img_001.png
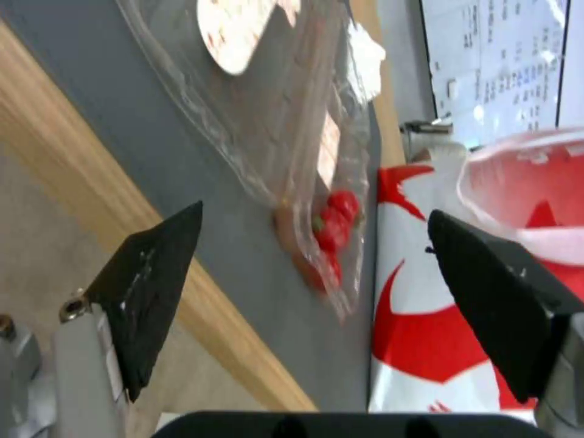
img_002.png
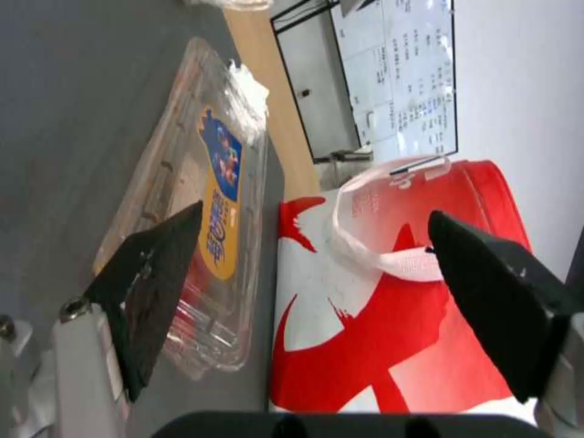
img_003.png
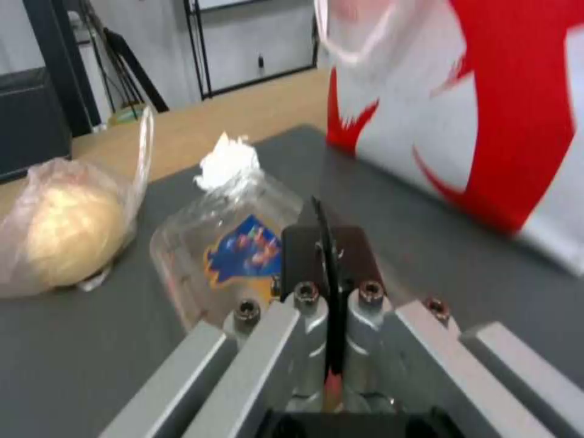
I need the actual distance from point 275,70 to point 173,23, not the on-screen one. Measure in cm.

113.4 cm

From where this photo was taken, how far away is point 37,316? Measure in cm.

22.9 cm

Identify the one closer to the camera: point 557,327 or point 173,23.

point 557,327

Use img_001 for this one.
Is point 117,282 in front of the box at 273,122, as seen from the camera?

yes

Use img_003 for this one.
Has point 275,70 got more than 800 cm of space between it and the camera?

no

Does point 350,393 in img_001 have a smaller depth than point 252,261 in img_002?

yes

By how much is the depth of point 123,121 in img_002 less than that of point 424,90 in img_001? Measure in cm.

318.5 cm

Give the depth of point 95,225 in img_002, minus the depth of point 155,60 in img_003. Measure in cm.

-259.3 cm

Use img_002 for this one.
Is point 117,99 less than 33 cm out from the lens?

yes

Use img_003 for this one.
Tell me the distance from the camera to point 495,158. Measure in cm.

21.7 cm

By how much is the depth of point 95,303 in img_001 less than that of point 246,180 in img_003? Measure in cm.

25.4 cm

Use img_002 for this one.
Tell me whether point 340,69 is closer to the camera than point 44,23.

no

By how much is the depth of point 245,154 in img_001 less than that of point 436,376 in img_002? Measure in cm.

9.7 cm

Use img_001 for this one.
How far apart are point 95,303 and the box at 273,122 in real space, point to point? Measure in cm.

14.7 cm

